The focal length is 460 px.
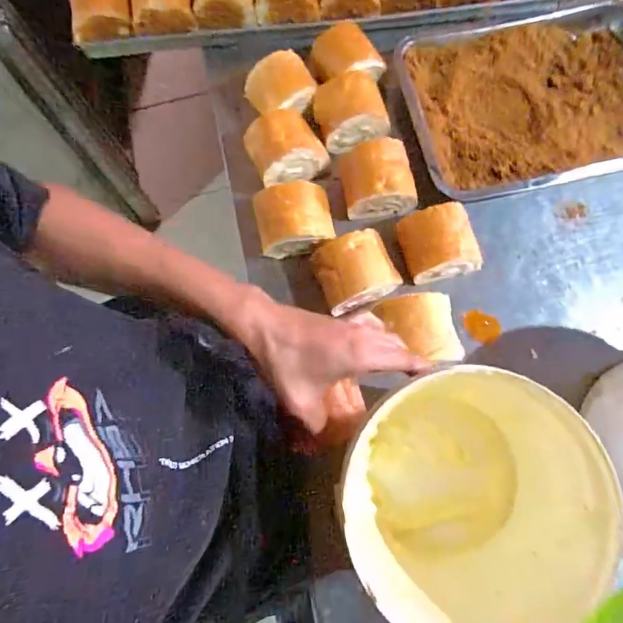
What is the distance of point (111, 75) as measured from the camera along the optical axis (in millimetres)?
1050

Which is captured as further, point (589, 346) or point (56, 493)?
point (589, 346)

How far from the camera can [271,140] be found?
0.560 metres

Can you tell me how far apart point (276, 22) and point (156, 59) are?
4.054 ft

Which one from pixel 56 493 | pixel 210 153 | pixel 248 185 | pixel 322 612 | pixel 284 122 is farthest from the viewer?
pixel 210 153

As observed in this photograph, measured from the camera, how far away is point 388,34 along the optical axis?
666 mm

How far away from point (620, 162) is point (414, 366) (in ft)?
1.354

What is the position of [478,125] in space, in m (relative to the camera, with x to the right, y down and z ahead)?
(0.227, -0.252, 0.593)

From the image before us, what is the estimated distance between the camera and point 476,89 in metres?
0.595

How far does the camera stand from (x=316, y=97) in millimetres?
585

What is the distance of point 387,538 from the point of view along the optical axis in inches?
18.97

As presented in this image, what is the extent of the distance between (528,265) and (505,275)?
0.032 metres

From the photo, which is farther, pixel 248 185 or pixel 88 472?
pixel 248 185

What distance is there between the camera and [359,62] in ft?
1.912

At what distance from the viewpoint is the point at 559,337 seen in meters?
0.527

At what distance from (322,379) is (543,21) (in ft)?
1.982

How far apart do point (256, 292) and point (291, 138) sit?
0.274 meters

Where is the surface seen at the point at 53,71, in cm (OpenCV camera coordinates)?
(-56.4, -53.2, 103.9)

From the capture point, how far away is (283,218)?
1.725 ft

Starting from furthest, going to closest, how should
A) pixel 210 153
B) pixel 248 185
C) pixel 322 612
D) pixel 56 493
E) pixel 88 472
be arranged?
pixel 210 153 > pixel 248 185 > pixel 322 612 > pixel 88 472 > pixel 56 493

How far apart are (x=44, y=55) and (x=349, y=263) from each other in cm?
93.9

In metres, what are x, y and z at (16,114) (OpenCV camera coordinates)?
(-0.666, -0.452, 1.085)

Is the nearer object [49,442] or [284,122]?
[49,442]
